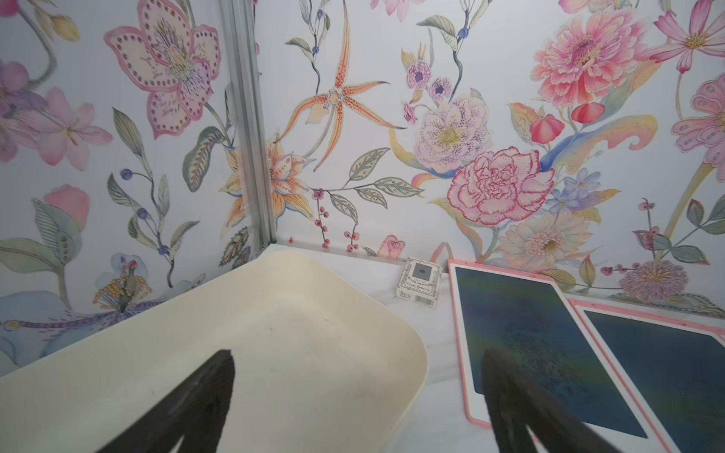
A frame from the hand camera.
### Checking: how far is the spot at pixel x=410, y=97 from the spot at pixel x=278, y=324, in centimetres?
37.9

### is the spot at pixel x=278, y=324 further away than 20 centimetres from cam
Yes

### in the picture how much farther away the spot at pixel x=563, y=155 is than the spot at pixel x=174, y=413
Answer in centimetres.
32.7

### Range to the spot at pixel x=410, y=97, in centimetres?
40.8

